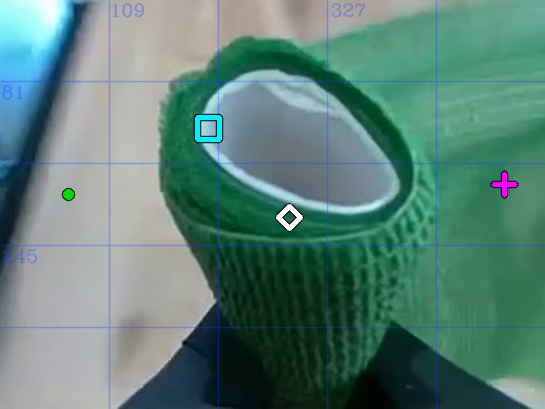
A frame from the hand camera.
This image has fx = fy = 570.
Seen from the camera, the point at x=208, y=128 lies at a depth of 2.8 inches.
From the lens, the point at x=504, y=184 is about 5.7 inches away.
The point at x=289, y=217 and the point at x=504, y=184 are 3.9 inches apart.
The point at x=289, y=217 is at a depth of 2.5 inches.
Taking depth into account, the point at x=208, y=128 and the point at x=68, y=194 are 8.8 inches apart.
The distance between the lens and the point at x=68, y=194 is 10.8 inches.
